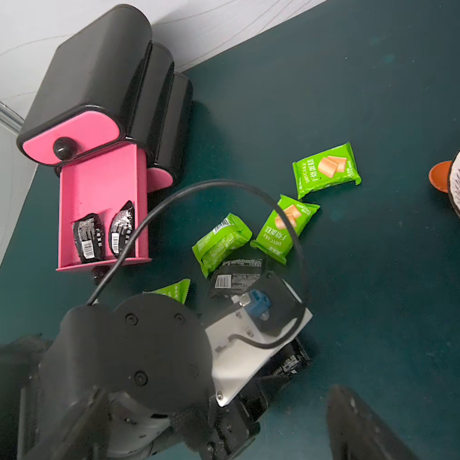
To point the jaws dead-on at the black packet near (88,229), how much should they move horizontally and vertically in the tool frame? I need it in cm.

19.0 centimetres to the left, 11.3 centimetres down

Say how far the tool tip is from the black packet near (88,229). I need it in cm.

42.3 centimetres

